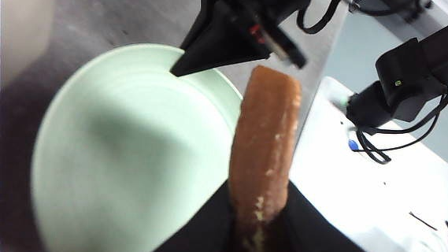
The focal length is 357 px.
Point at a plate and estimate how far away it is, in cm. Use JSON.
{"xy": [117, 155], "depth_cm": 26.7}
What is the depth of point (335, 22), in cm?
69.8
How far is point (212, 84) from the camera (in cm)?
31.9
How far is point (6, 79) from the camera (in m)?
0.306
